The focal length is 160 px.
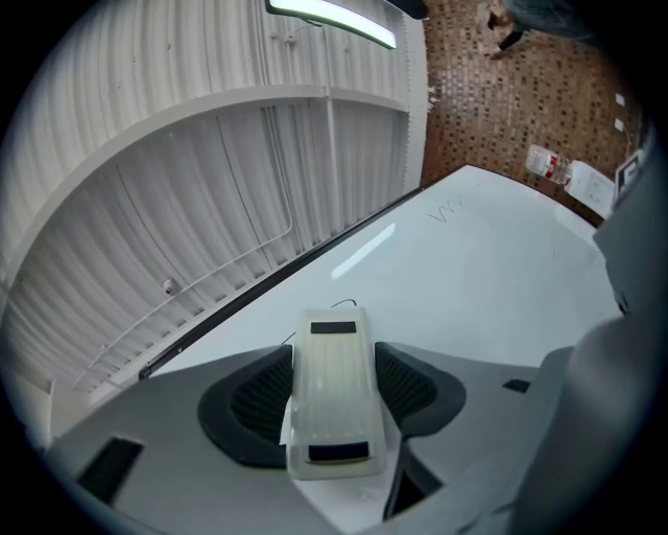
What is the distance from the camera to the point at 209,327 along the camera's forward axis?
144 mm

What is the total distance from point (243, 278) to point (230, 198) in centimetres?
78.5

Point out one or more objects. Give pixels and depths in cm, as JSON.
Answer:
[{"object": "eraser", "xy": [332, 402], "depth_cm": 7.6}]

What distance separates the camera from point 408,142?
176.4 cm

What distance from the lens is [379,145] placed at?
175.4 centimetres

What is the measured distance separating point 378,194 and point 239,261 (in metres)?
2.061

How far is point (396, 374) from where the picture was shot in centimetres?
7.0

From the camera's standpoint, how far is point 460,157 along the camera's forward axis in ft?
4.499

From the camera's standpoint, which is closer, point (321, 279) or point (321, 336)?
point (321, 336)

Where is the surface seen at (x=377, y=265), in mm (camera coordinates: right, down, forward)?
(52, 1, 182)

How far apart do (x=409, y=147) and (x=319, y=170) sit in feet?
4.744

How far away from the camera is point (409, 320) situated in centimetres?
13.1

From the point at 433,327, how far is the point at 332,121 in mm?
1580

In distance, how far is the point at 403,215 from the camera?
0.819 feet

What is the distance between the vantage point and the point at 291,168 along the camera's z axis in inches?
50.42

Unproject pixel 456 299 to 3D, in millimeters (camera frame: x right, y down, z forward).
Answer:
(126, 35, 135)

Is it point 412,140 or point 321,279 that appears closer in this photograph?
point 321,279
